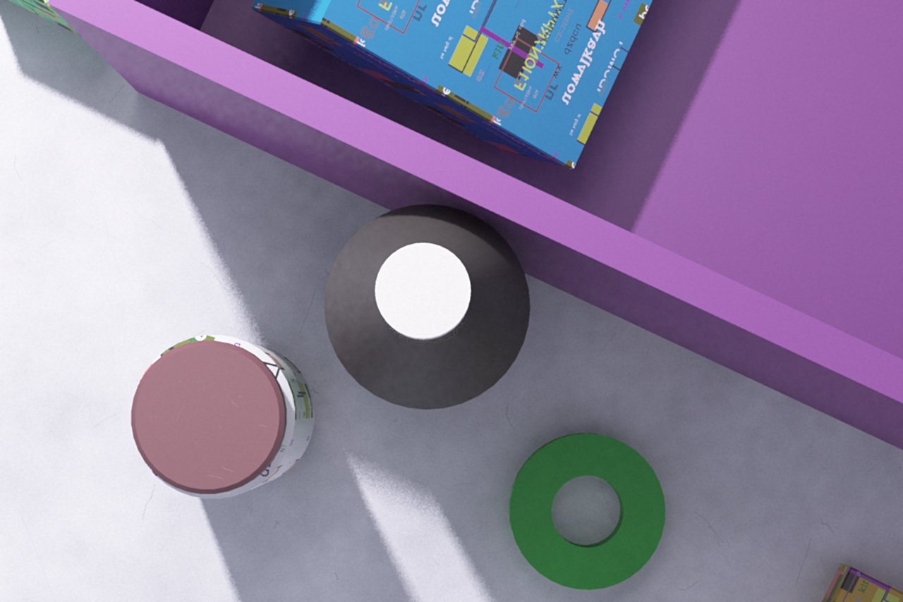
- How far into the scene is the bottle near (x=427, y=306), counting from the camera, in cm?
= 67.8
- Which is farther from the spot the photo was taken from, point (x=478, y=418) or the jar near (x=221, y=416)?
= point (x=478, y=418)
- Find the depth of point (x=409, y=66). [cm]
= 87.5
- Could you check if point (x=49, y=319) is closer to the camera than 60 centimeters?
= nope
- Please determine how far apart the jar near (x=221, y=416) and the bottle near (x=427, y=306) are. [cm]
= 17.7
